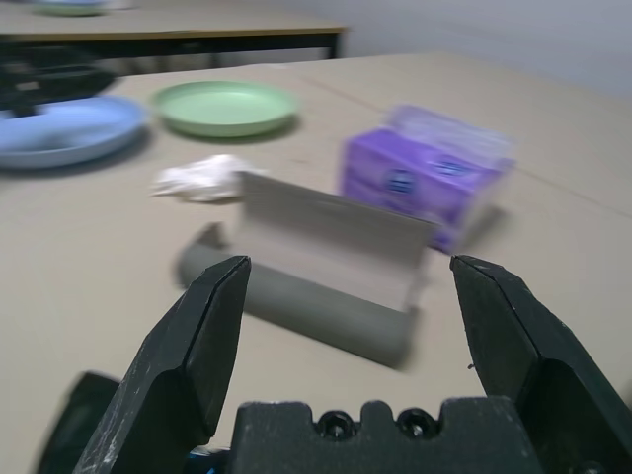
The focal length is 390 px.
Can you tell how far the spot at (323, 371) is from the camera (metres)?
0.216 metres
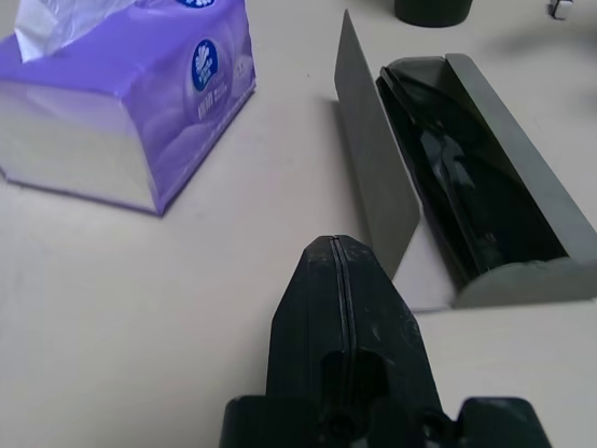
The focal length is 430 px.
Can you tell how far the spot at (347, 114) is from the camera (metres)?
0.211 metres
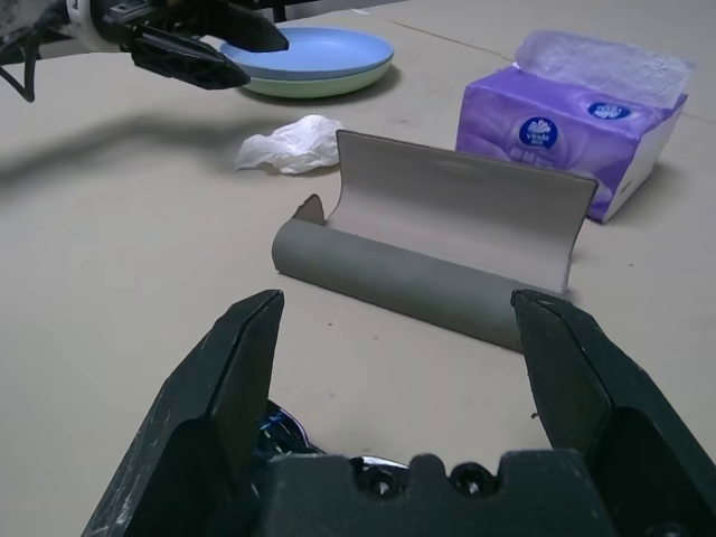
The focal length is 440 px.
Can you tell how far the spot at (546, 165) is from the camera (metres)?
0.294 metres
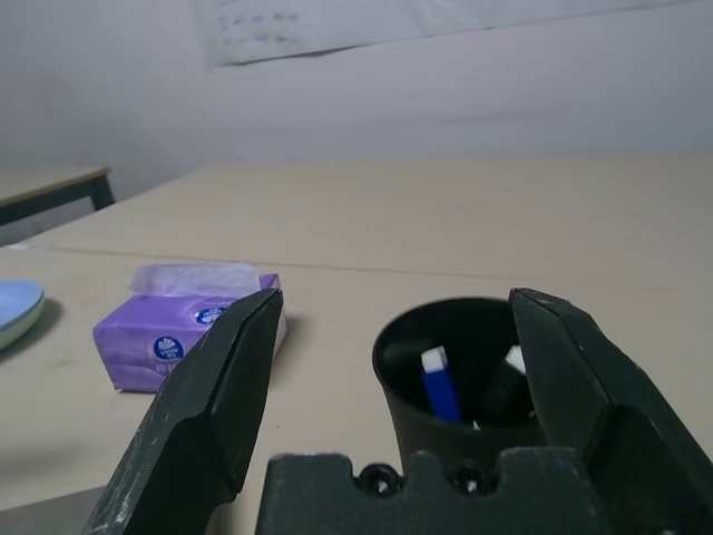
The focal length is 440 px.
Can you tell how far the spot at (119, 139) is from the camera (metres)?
1.647 metres
